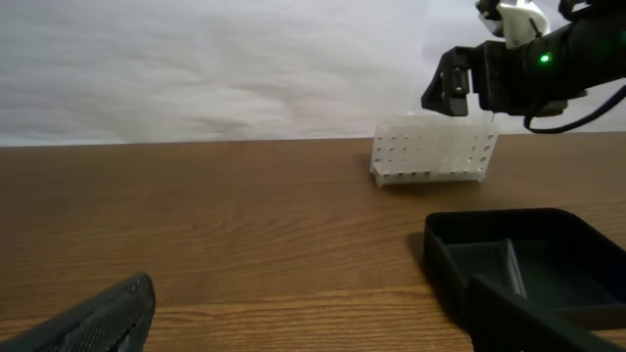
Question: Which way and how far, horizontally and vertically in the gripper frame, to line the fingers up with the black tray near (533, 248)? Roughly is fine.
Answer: right 253 mm; down 167 mm

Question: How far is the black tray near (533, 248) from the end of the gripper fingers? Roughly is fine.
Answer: 385 mm

